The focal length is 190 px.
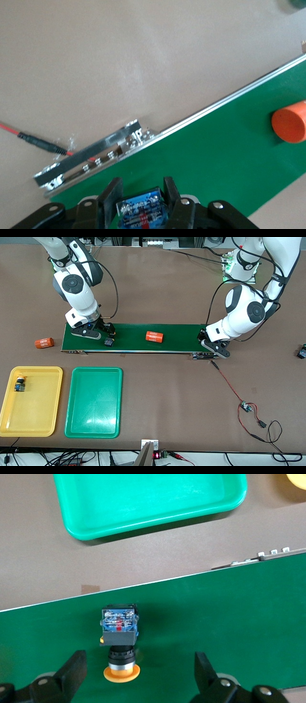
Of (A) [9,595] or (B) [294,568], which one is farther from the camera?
(A) [9,595]

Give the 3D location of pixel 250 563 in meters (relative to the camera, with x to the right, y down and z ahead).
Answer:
(0.107, -0.028, 0.205)

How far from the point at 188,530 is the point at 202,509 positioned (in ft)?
0.120

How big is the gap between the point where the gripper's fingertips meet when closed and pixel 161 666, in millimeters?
62

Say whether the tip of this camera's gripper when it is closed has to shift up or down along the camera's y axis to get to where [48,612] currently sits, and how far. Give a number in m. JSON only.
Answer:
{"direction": "up", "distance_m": 0.032}

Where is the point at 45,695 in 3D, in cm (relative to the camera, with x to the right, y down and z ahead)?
(-5.6, 5.5, 9.5)

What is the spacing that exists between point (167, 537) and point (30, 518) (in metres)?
0.212

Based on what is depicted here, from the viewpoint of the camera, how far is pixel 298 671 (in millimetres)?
209

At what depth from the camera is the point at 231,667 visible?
0.211 meters

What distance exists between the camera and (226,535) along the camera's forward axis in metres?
0.271

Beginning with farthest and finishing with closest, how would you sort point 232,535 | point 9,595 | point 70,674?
1. point 9,595
2. point 232,535
3. point 70,674

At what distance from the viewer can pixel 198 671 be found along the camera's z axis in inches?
5.25

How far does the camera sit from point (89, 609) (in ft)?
0.701

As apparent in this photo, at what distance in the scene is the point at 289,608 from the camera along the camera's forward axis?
0.206 meters

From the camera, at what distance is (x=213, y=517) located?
10.63 inches

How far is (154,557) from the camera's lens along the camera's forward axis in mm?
277

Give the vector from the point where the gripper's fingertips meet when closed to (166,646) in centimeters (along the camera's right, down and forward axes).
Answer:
(2.5, 0.6, 4.9)

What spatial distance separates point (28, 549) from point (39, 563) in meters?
0.027

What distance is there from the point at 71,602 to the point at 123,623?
0.081 m

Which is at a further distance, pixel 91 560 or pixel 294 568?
pixel 91 560

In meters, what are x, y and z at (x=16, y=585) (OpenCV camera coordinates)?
(-0.217, -0.006, 0.289)

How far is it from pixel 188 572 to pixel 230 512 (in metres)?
0.106

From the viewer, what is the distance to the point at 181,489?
26.8cm

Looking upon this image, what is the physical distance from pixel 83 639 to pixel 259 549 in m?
0.271

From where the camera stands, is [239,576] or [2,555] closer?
[239,576]

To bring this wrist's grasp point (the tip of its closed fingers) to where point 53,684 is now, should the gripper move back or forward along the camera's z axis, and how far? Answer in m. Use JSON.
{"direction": "back", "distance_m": 0.059}

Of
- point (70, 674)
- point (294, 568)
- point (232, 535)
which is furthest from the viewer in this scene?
point (232, 535)
